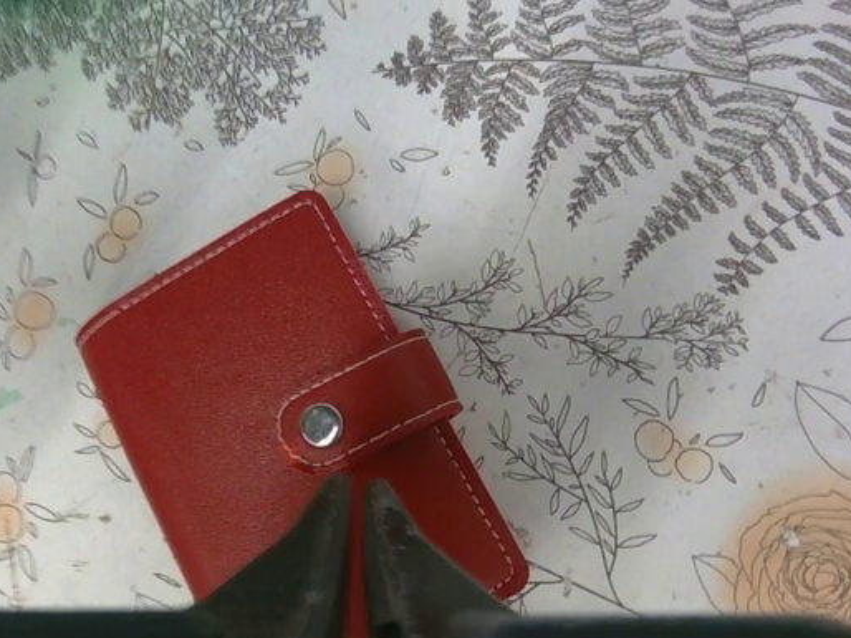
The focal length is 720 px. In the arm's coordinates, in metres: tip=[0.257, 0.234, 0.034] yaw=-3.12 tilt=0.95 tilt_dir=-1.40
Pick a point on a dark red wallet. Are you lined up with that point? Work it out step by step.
Dark red wallet: at (252, 338)
Going straight down, the gripper lands at: (384, 486)
Error right in the image ≈ -0.027 m
Error up in the image ≈ 0.036 m
Image right, in the arm's axes = (cos(yaw), sin(yaw)) = (cos(-3.12), sin(-3.12)) = (-1.000, -0.022)
Image up, in the arm's axes = (-sin(yaw), cos(yaw)) = (0.022, -1.000)
Move = error right × image right + error up × image up = -0.027 × (-1.000, -0.022) + 0.036 × (0.022, -1.000) = (0.028, -0.035) m
New position = tip + move = (0.257, 0.234) + (0.028, -0.035) = (0.285, 0.199) m
Distance to move = √(0.028² + (-0.035)²) = 0.045 m
Lined up (within 0.02 m)? 0.045 ≥ 0.02, so no
